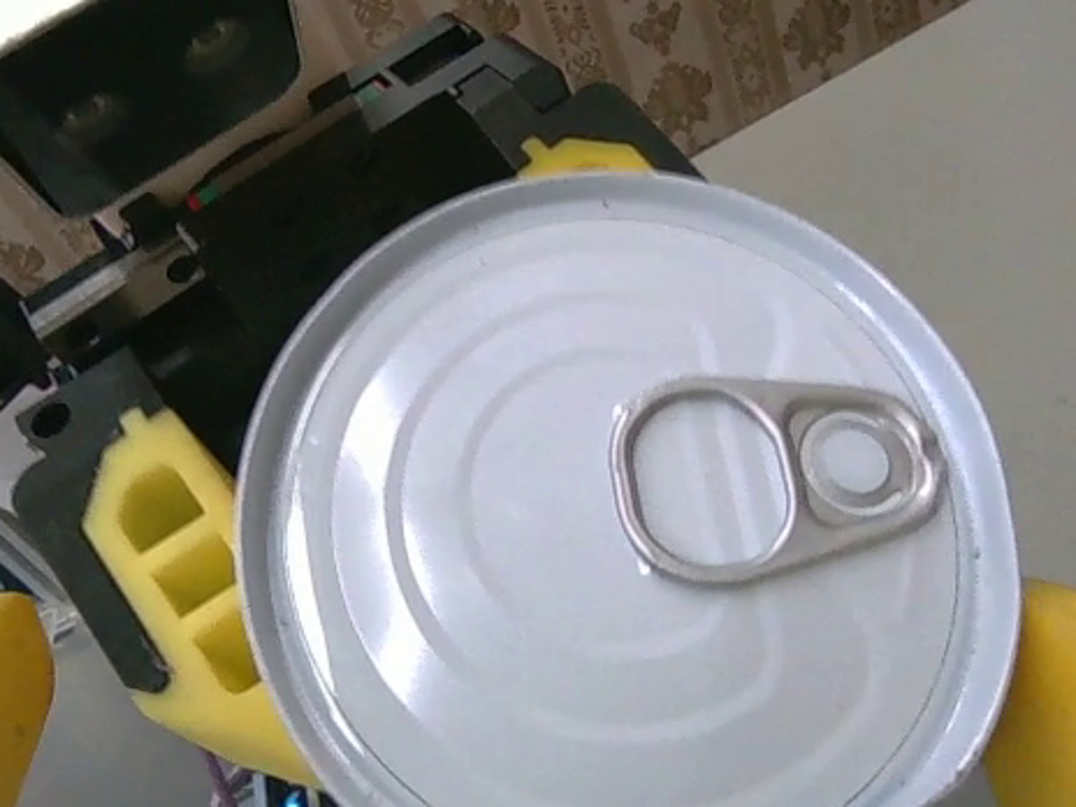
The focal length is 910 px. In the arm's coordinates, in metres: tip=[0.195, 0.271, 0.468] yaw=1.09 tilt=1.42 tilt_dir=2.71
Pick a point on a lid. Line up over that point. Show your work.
Lid: at (634, 520)
Where the gripper would land: (500, 631)
Error right in the image: about 0.017 m
Error up in the image: about 0.001 m
Image right, in the arm's axes = (cos(yaw), sin(yaw)) = (cos(1.09), sin(1.09)) = (0.462, 0.887)
Image up, in the arm's axes = (-sin(yaw), cos(yaw)) = (-0.887, 0.462)
Move = error right * image right + error up * image up = 0.017 * (0.462, 0.887) + 0.001 * (-0.887, 0.462) = (0.007, 0.016) m
Goal = tip + move = (0.195, 0.271) + (0.007, 0.016) = (0.202, 0.287) m
Length of the move = sqrt(0.007^2 + 0.016^2) = 0.017 m
Lined up before moving (within 0.02 m)? 0.017 < 0.02, so yes
